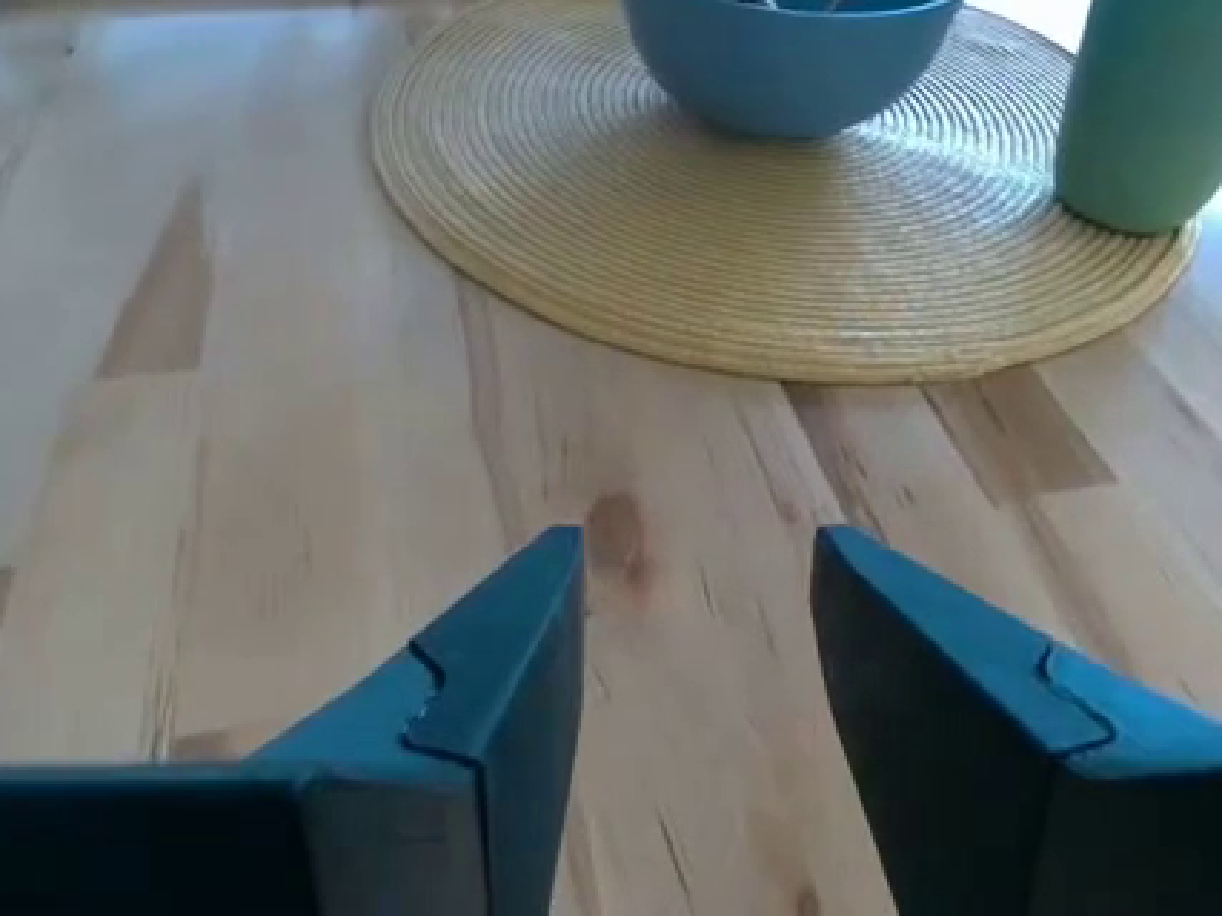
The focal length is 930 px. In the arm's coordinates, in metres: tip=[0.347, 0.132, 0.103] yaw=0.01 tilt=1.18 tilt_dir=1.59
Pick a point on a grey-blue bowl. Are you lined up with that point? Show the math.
Grey-blue bowl: pixel (788, 72)
Where the gripper would land if lowered straight down: (686, 906)
Offset right in the image ~ 0.051 m
Offset up in the image ~ 0.276 m
Image right, in the arm's axes = (cos(yaw), sin(yaw)) = (cos(0.01), sin(0.01)) = (1.000, 0.010)
Image up, in the arm's axes = (-sin(yaw), cos(yaw)) = (-0.010, 1.000)
Move = offset right * image right + offset up * image up = 0.051 * (1.000, 0.010) + 0.276 * (-0.010, 1.000) = (0.048, 0.277) m
New position = tip + move = (0.347, 0.132) + (0.048, 0.277) = (0.395, 0.409) m
Length of the move = sqrt(0.048**2 + 0.277**2) = 0.281 m
Lined up (within 0.02 m)? 0.281 >= 0.02, so no
